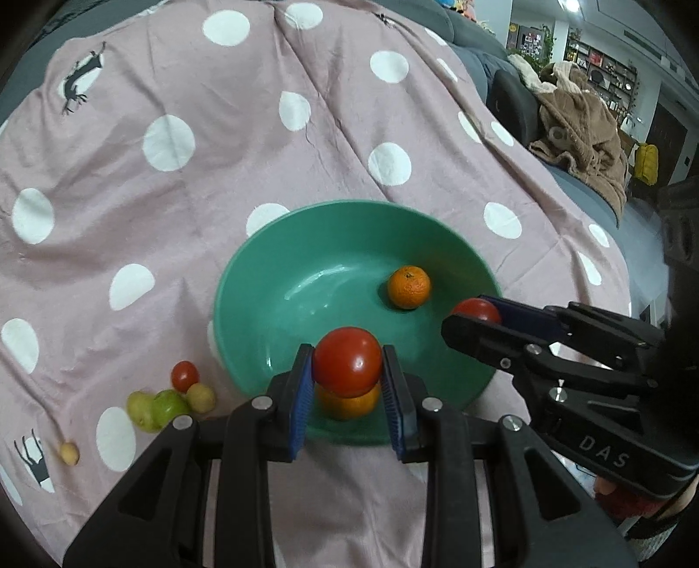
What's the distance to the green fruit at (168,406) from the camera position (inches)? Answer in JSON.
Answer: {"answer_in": 6.1}
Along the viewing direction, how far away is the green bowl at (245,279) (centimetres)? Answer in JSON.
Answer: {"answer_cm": 20.0}
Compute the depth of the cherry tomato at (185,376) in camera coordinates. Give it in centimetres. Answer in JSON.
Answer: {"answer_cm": 18.7}
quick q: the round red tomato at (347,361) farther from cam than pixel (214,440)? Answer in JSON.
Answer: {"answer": true}
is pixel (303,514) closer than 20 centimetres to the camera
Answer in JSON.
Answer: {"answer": true}
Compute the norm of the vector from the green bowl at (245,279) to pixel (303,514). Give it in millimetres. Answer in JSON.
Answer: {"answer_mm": 177}
